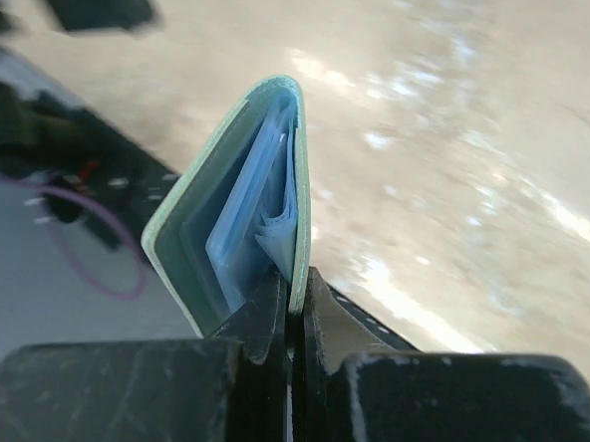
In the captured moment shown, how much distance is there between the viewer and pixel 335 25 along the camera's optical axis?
37.0cm

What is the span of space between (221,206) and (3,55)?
0.60 m

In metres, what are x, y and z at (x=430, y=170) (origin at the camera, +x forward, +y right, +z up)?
(0.345, 0.119, 0.044)

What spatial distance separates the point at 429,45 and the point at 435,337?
259mm

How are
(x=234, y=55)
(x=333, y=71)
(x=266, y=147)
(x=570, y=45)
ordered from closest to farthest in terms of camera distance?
(x=266, y=147) → (x=570, y=45) → (x=333, y=71) → (x=234, y=55)

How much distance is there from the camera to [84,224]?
0.49 m

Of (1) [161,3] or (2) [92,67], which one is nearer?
(1) [161,3]

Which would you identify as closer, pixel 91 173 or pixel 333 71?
pixel 333 71

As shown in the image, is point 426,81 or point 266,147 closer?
point 266,147

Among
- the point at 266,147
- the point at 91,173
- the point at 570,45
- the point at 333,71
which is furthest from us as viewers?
the point at 91,173

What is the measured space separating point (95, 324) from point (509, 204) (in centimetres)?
48.8

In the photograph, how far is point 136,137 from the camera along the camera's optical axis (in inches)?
18.33

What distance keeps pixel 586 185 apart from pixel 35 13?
0.66 m

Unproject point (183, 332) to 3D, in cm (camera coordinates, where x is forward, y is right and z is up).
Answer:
(44.4, -12.7, -12.8)

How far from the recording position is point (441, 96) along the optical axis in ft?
1.11

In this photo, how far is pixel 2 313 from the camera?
1.847 feet

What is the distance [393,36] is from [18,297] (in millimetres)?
584

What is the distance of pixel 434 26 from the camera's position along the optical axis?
0.34 meters

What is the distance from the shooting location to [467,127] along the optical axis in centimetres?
33.1

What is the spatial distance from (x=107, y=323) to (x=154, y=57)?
1.069ft

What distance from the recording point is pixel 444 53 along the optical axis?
0.34m

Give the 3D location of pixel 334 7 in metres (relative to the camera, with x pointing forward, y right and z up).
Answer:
(0.370, 0.037, 0.201)

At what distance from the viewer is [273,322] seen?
0.299 ft
